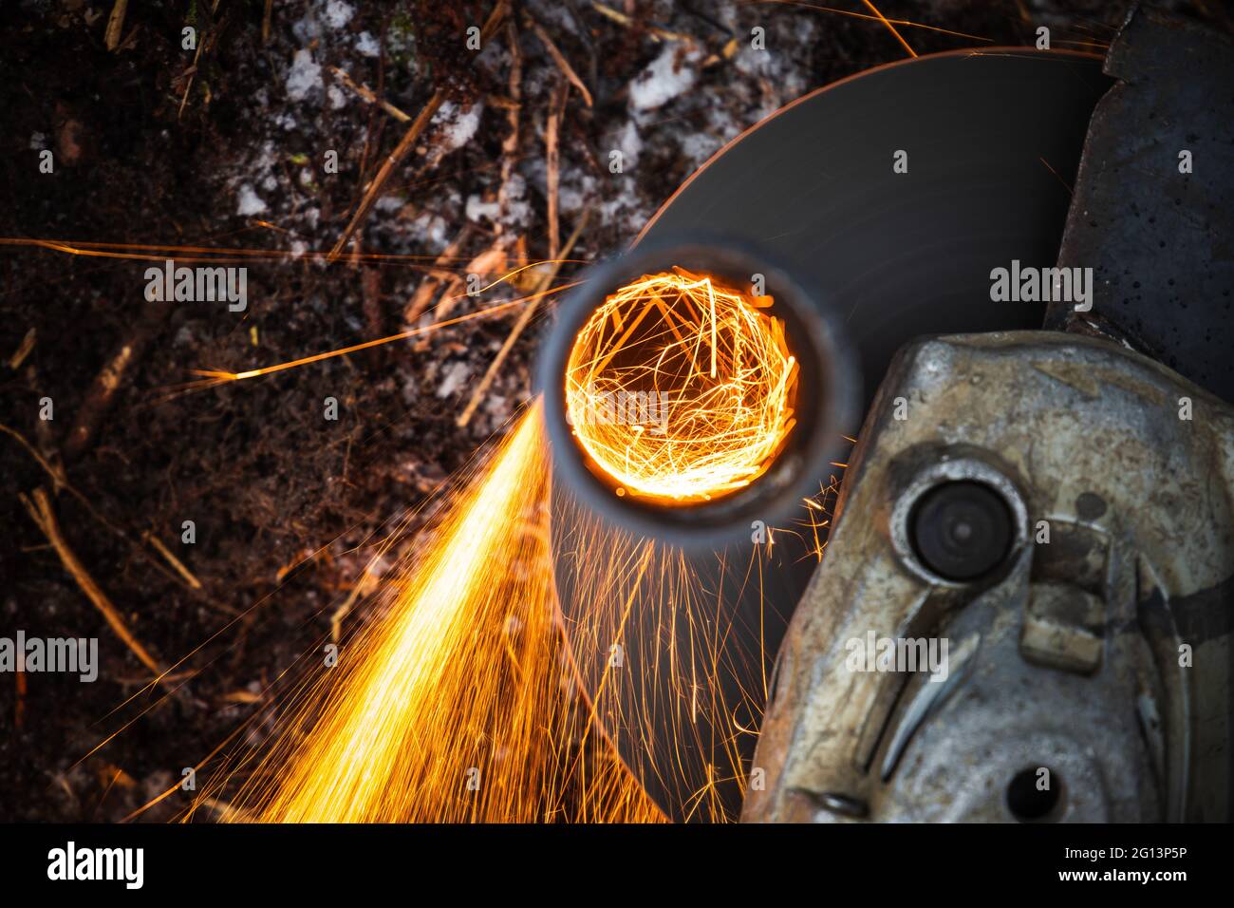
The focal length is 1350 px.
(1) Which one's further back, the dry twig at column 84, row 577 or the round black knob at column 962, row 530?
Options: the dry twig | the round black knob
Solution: the dry twig
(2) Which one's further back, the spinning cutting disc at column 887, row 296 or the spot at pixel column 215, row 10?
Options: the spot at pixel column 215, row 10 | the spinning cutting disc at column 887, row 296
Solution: the spot at pixel column 215, row 10
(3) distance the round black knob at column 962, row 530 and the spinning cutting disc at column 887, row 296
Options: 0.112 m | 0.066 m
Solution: 0.066 m
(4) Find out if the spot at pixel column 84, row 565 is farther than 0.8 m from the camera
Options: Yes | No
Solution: No
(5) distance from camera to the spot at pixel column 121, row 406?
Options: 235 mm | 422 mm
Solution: 422 mm
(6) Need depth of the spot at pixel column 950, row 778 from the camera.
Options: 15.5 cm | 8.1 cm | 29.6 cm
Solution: 29.6 cm
